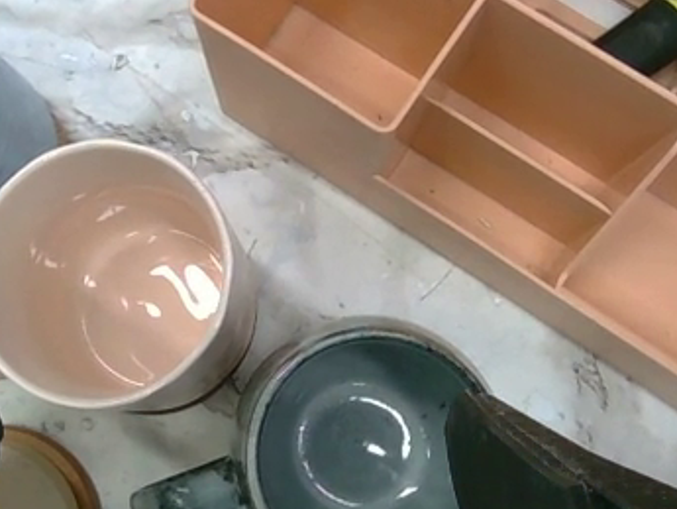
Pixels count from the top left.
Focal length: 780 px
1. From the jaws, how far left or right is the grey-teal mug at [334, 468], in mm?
right by 39 millimetres
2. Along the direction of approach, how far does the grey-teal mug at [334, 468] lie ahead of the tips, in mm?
about 68 millimetres
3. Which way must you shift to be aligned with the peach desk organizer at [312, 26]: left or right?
right
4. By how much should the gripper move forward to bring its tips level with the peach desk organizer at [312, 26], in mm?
about 242 millimetres
